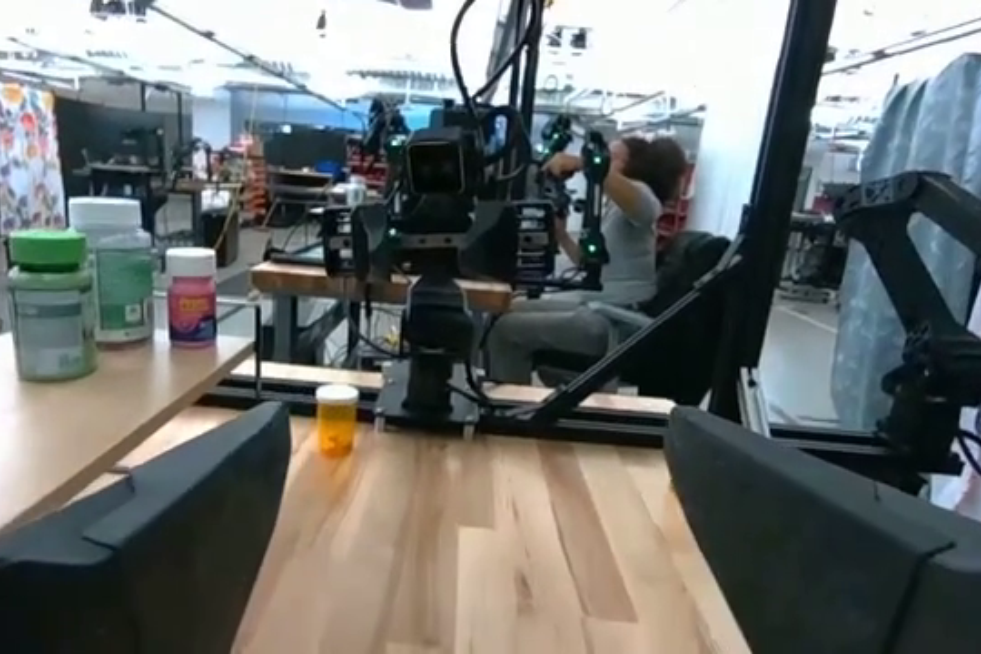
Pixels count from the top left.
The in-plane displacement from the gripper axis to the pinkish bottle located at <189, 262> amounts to 21.5 centimetres to the left and 5.5 centimetres down.
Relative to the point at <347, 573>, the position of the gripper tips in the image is higher.
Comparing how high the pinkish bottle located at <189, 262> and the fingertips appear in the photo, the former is higher.
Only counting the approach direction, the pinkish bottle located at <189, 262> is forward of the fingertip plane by 37.5 centimetres.
